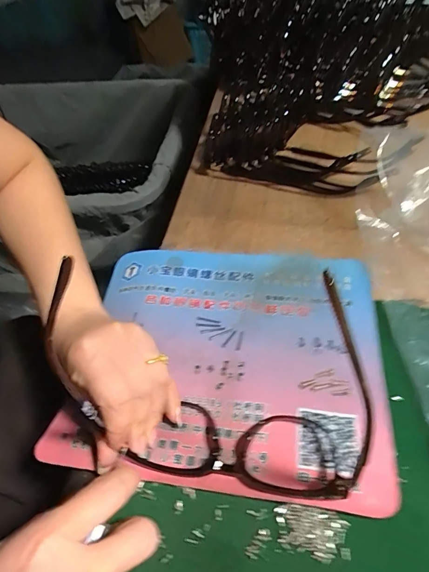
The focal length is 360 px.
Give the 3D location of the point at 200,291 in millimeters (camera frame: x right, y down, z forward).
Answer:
(-13, 5, 323)

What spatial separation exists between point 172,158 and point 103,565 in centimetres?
64.0

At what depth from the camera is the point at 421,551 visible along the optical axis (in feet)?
0.654

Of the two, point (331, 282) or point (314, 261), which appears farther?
point (314, 261)

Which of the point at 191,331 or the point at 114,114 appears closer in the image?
the point at 191,331

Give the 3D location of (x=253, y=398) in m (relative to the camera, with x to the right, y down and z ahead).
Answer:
(0.028, 0.081, 0.258)

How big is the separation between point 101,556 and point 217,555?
0.074 m

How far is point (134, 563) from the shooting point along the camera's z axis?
0.176 meters

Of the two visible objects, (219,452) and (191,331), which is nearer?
(219,452)

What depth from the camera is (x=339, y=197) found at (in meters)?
0.383

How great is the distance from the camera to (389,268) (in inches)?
12.64

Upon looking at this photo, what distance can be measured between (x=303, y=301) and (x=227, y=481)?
0.152 m

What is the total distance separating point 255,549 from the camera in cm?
20.7

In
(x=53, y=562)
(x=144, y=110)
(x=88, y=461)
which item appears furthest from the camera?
(x=144, y=110)

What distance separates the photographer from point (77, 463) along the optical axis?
0.778ft

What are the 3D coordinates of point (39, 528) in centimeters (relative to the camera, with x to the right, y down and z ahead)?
(-8.1, 11.3, 16.7)

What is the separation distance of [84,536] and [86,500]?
16 millimetres

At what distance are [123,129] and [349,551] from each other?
95.4 cm

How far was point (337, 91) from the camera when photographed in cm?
50.7

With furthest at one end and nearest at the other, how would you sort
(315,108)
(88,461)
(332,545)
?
1. (315,108)
2. (88,461)
3. (332,545)

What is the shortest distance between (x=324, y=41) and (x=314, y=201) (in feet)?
0.867

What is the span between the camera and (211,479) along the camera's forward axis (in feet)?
0.752

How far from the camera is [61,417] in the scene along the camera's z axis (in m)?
0.274
